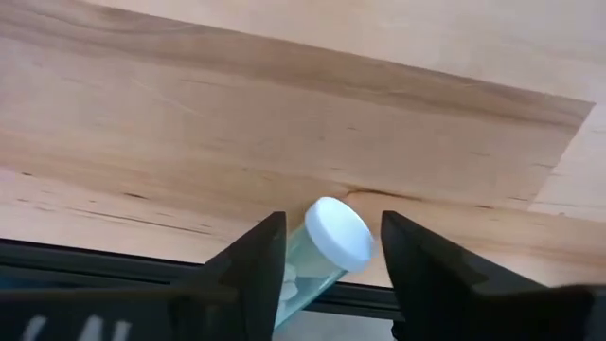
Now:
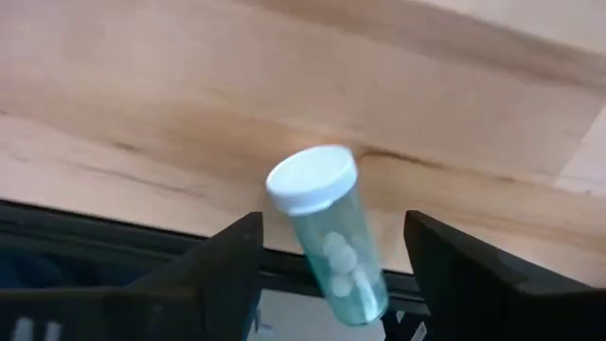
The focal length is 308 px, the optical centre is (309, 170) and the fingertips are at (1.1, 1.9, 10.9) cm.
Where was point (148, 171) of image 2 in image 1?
[157, 215]
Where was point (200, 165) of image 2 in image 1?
[204, 208]
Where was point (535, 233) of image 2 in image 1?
[513, 250]
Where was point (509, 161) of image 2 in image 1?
[486, 192]
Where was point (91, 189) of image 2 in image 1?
[109, 232]
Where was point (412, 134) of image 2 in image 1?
[393, 173]
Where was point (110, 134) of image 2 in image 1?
[119, 186]
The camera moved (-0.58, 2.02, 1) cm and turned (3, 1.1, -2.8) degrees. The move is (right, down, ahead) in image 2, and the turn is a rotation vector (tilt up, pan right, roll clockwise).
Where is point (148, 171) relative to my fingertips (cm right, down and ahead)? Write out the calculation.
Match in image 1: (157, 215)
Lens distortion: small
Without the rotation = (157, 215) rotated by (-3, -1.1, 2.8) degrees = (146, 224)
Shift in y = 224 - 171 = 53 px
Pixels from centre = 224 - 170 = 54 px
Depth = (focal length * move down - pixels from centre * move ahead) / shift = (308 * 2.02 - 54 * 1) / 53 = (622.16 - 54) / 53 = 568.16 / 53 = 10.7 cm
Right of the camera = (x - centre x) * depth / focal length = (148 - 309) * 10.7 / 308 = -5.6 cm
Down from the camera = (y - centre y) * depth / focal length = (171 - 170) * 10.7 / 308 = 0.0 cm
From the fingertips = (right, down, depth) - fingertips = (-5.6, 0.0, 10.7) - (1.1, 1.9, 10.9) = (-6.7, -1.9, -0.2) cm
Between the fingers? no
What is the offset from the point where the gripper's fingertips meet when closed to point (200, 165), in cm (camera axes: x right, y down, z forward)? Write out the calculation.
Match in image 1: (204, 208)
Lens distortion: small
Without the rotation = (204, 208) rotated by (-3, -1.1, 2.8) degrees = (194, 219)
Shift in y = 219 - 165 = 54 px
Pixels from centre = 219 - 170 = 49 px
Depth = (focal length * move down - pixels from centre * move ahead) / shift = (308 * 2.02 - 49 * 1) / 54 = (622.16 - 49) / 54 = 573.16 / 54 = 10.6 cm
Right of the camera = (x - centre x) * depth / focal length = (200 - 309) * 10.6 / 308 = -3.8 cm
Down from the camera = (y - centre y) * depth / focal length = (165 - 170) * 10.6 / 308 = -0.2 cm
From the fingertips = (right, down, depth) - fingertips = (-3.8, -0.2, 10.6) - (1.1, 1.9, 10.9) = (-4.9, -2.1, -0.3) cm
Between the fingers? no
